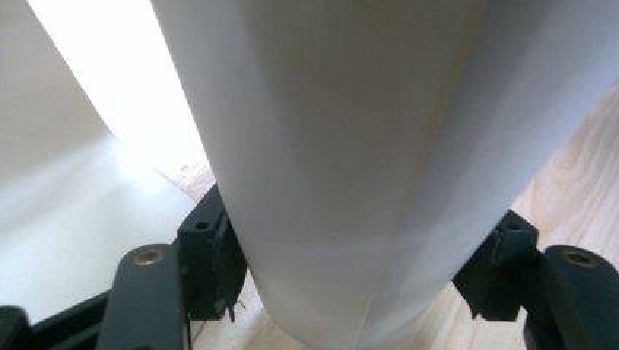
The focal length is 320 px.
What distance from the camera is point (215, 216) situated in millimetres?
79

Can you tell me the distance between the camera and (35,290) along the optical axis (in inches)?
4.89

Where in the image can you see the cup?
(343, 168)

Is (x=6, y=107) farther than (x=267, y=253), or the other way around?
(x=6, y=107)

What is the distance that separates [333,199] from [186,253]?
4.0 centimetres

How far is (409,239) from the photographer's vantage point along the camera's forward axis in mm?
62

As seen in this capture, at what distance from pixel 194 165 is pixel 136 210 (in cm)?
4.2

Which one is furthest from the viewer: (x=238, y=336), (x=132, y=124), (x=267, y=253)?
(x=132, y=124)

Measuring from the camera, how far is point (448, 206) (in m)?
0.06

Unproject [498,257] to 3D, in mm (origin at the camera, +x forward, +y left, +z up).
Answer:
(78, -47, -20)

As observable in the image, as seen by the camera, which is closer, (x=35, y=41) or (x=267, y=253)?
(x=267, y=253)

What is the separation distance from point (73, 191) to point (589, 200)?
25.5 cm

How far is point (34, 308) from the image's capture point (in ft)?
0.40

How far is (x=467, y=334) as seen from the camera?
0.12 m

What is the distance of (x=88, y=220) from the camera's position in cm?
14.5

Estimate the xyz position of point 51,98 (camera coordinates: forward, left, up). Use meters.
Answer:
(0.144, 0.118, 0.035)

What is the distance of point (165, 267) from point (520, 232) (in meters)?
0.08

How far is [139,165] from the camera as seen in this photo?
16.8 centimetres
